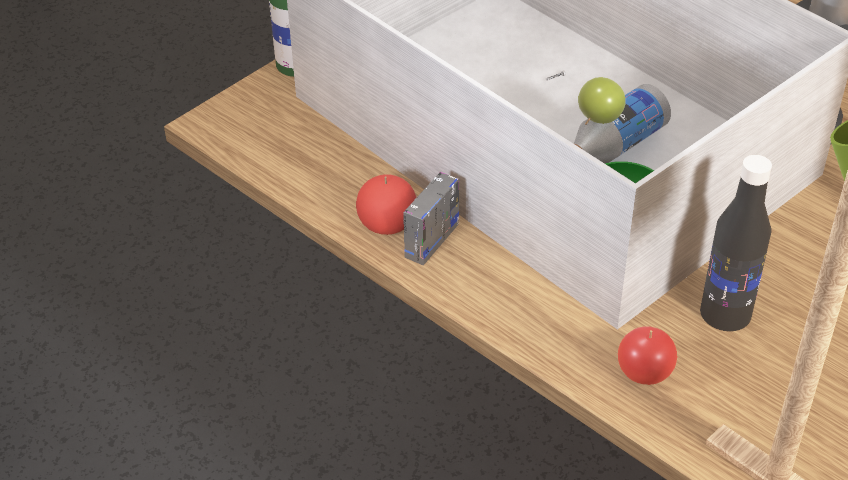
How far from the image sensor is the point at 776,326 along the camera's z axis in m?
1.580

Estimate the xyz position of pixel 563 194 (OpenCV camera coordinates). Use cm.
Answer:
(15.7, -5.1, 153.0)

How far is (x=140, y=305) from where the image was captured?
250.2 centimetres

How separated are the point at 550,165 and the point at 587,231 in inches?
3.37

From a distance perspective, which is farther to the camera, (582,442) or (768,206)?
(582,442)

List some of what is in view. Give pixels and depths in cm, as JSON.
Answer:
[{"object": "bottle", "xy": [738, 251], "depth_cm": 148.7}]

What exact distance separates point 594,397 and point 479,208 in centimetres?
30.0

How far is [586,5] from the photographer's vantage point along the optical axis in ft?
6.400

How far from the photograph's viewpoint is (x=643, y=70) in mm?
1926

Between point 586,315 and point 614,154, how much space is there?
26.0 centimetres

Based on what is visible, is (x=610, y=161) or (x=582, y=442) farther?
(x=582, y=442)

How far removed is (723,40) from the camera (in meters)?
1.780

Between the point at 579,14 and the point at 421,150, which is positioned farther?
the point at 579,14

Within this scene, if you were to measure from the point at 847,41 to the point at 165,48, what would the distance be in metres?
1.838

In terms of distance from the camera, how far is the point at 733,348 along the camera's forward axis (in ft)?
5.106

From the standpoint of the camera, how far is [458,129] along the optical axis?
1.628 m

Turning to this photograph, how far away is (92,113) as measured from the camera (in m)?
2.910

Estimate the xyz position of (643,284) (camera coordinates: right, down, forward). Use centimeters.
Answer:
(25.3, 5.1, 156.4)
